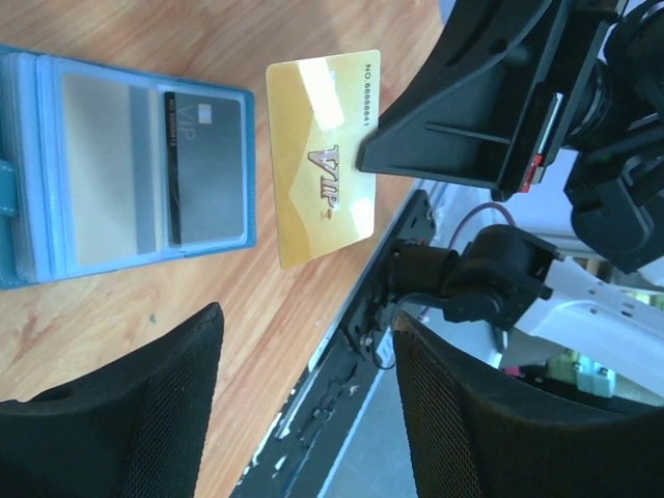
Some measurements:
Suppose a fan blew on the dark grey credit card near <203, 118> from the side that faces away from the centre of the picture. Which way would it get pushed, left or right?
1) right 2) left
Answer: 1
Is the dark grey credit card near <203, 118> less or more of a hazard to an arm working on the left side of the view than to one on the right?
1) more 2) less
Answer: 1
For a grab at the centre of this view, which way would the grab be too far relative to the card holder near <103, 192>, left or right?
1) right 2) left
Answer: 1
